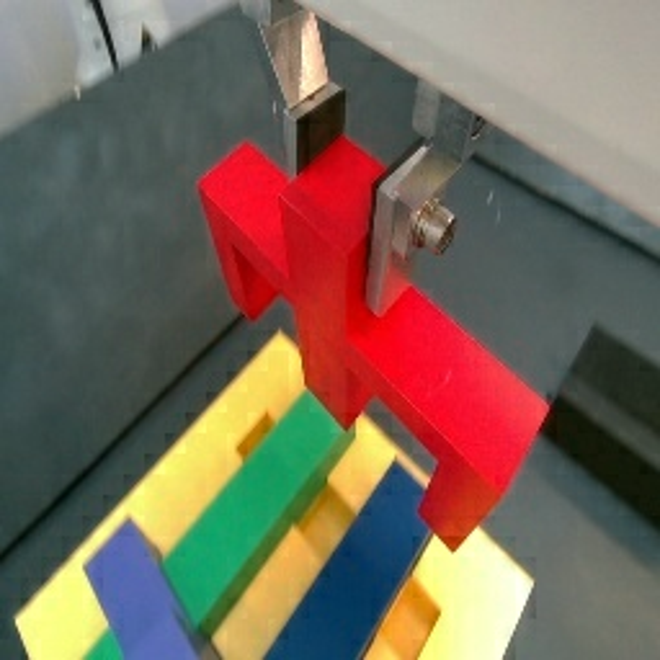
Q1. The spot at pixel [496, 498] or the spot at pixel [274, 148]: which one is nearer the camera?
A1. The spot at pixel [496, 498]

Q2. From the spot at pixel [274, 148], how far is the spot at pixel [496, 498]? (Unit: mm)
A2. About 384 millimetres

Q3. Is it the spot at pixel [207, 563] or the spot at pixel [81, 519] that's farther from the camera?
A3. The spot at pixel [81, 519]

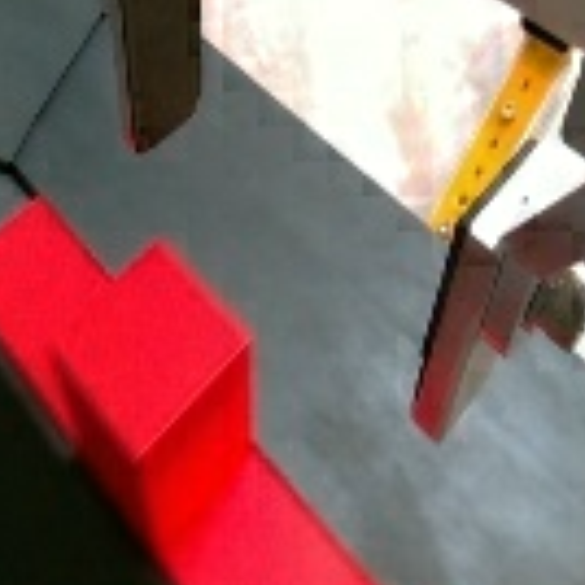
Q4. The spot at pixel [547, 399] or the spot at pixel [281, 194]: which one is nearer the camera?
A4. The spot at pixel [547, 399]

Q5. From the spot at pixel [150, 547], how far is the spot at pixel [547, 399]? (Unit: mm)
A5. About 341 millimetres

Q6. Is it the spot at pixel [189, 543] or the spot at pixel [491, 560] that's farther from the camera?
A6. The spot at pixel [491, 560]

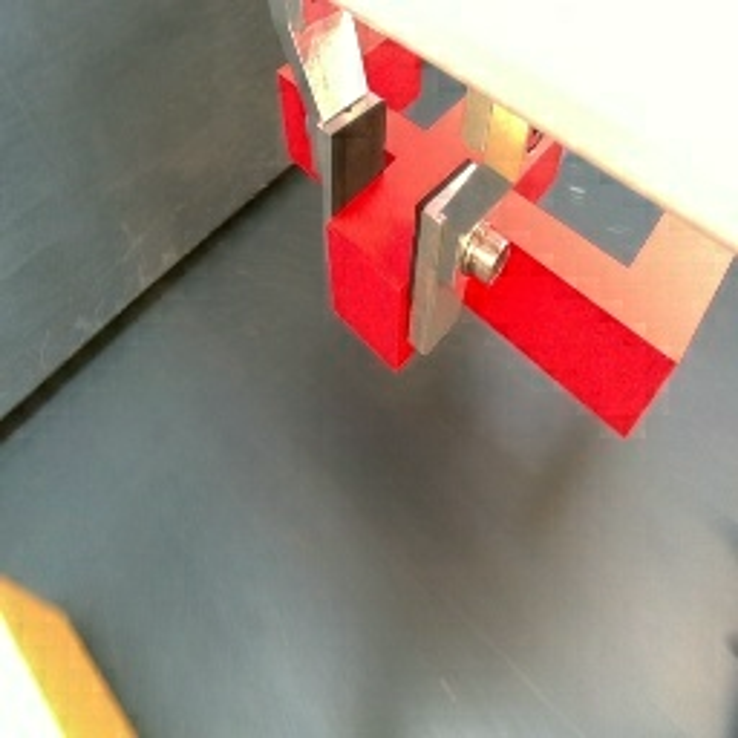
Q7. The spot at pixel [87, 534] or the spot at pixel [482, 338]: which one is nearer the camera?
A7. The spot at pixel [87, 534]

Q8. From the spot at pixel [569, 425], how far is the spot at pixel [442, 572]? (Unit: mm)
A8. About 78 millimetres

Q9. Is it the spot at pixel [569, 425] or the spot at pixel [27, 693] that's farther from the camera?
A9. The spot at pixel [569, 425]

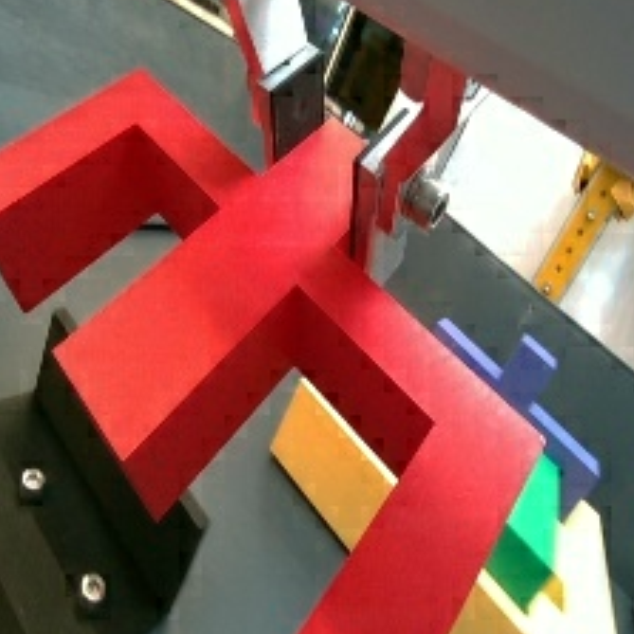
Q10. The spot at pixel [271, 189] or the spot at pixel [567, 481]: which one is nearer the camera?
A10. The spot at pixel [271, 189]

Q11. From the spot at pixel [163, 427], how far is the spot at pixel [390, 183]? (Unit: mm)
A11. About 69 millimetres

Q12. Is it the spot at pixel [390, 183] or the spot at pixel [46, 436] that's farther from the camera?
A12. The spot at pixel [46, 436]

